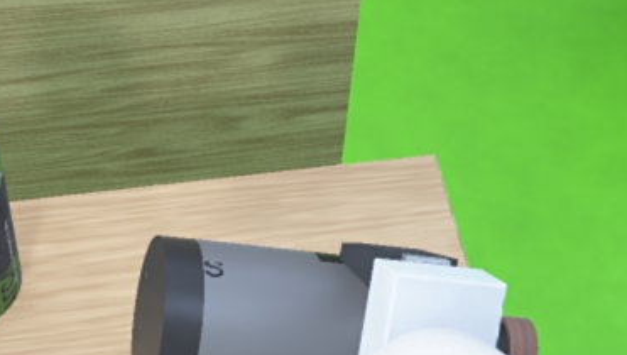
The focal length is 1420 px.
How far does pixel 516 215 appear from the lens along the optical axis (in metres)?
1.61

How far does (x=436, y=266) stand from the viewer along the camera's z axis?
0.51 meters

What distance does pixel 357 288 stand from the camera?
1.859ft

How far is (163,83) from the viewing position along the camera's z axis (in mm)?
1125

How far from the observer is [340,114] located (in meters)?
1.20

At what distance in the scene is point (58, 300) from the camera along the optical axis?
31.14 inches

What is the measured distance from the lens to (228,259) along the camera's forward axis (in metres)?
0.56

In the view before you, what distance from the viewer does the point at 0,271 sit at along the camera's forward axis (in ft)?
2.46

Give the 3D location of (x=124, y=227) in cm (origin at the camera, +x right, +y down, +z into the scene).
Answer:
(-10.9, 2.9, 82.3)

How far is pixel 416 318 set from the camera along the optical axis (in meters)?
0.48
